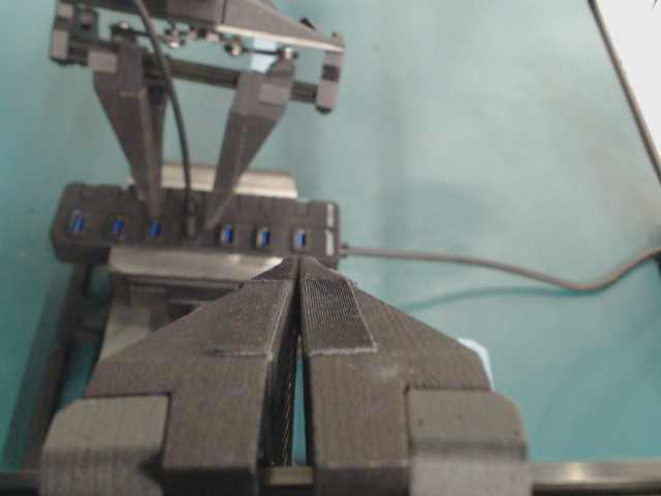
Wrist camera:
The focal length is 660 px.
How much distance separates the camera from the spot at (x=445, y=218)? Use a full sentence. The distance between the lens and the spot at (x=445, y=218) is 0.451 metres.
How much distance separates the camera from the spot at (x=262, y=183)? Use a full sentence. The distance between the lens and the spot at (x=262, y=183) is 0.382 metres.
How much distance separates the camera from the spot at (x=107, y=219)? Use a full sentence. The distance between the lens and the spot at (x=107, y=219) is 0.356 metres.
